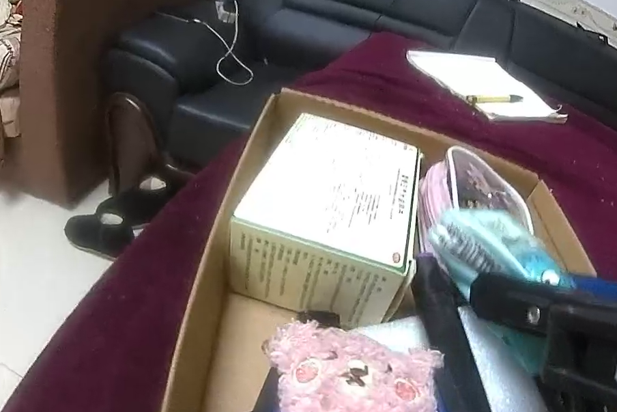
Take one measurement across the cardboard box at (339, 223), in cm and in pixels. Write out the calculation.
True size ≈ 7.1 cm
Edge pixels: (245, 193), (413, 247)
Size in pixels = sqrt((413 - 245)^2 + (247 - 193)^2) = 176 px
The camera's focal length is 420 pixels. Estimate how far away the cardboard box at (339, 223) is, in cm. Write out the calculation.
Distance = focal length * true size / size in pixels = 420 * 7.1 / 176 = 16.9 cm
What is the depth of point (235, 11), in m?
1.19
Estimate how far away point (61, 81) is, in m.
0.84
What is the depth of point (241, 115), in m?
1.02
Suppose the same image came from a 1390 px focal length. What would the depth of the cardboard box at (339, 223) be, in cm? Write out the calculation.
Distance = focal length * true size / size in pixels = 1390 * 7.1 / 176 = 56.1 cm
